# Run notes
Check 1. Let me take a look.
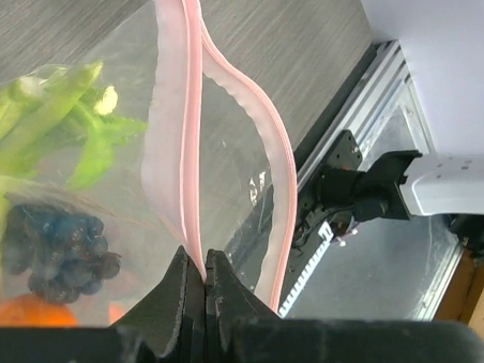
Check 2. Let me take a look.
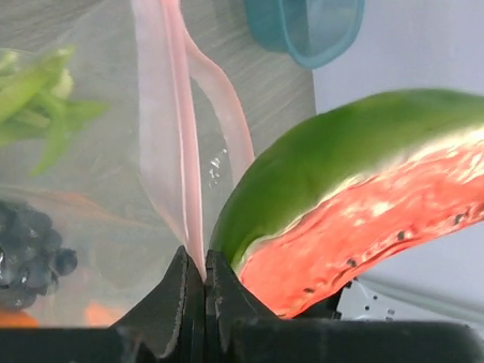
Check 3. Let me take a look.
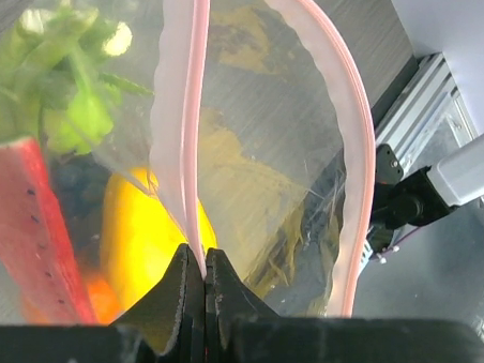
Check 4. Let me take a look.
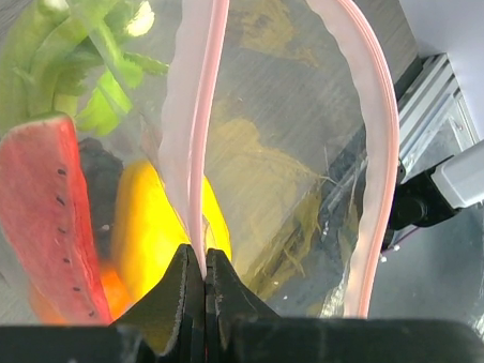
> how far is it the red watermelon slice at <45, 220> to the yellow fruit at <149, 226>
57 millimeters
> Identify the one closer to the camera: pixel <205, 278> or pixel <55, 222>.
Pixel <205, 278>
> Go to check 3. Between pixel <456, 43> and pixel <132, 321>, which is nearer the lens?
Pixel <132, 321>
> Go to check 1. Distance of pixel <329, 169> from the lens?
635 millimeters
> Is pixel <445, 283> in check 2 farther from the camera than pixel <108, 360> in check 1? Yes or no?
Yes
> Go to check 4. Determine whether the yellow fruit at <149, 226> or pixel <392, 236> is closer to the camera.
The yellow fruit at <149, 226>
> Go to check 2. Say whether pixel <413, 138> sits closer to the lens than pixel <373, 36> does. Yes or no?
Yes
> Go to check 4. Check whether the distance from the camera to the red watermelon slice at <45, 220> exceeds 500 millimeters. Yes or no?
No
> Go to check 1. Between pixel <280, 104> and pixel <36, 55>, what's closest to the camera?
Pixel <36, 55>
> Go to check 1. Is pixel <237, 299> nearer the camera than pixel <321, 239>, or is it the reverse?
Pixel <237, 299>
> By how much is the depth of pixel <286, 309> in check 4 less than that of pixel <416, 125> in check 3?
161 millimeters
